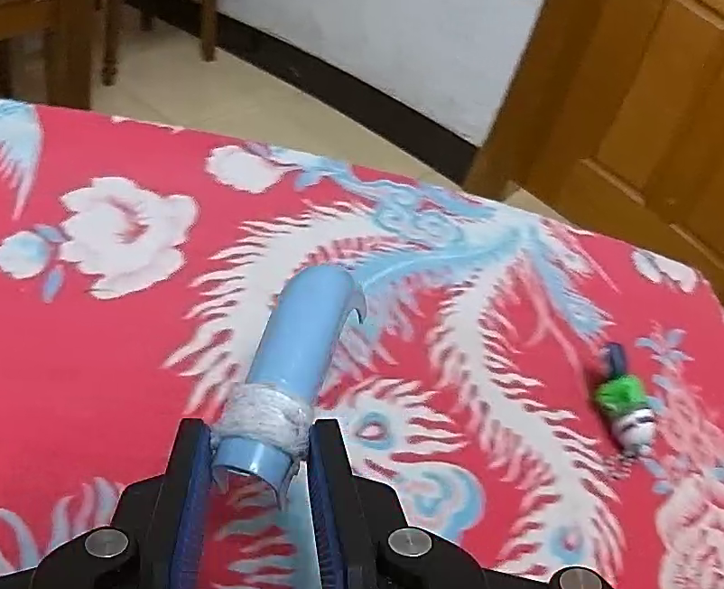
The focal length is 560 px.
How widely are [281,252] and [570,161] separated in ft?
4.733

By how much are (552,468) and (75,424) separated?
168 mm

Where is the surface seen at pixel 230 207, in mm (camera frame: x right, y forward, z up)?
(-59, 245, 39)

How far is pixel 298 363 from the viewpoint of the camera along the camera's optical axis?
4.98 inches

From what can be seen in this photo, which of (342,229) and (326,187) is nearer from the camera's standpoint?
(342,229)

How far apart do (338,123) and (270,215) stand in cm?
138.8

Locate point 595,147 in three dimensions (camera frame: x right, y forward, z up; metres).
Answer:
(0.663, 1.426, 0.399)

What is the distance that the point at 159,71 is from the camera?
1.514 m

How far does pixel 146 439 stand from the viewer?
154mm

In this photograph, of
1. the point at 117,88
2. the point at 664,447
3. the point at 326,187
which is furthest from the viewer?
the point at 117,88

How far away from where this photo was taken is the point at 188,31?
5.822ft

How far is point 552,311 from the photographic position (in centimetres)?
26.7

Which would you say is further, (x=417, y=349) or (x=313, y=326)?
(x=417, y=349)

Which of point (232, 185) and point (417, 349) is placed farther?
point (232, 185)

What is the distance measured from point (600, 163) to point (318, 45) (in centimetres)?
88.6

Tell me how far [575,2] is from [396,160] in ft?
2.141

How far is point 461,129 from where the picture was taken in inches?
56.70

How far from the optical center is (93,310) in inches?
7.08

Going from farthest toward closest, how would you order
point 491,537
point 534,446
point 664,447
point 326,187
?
1. point 326,187
2. point 664,447
3. point 534,446
4. point 491,537

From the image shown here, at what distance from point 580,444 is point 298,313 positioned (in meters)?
0.141

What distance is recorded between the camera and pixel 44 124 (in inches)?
9.74

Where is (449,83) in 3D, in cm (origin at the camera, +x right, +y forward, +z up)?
(24.5, 139.4, 55.1)

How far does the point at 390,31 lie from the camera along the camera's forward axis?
1.409m
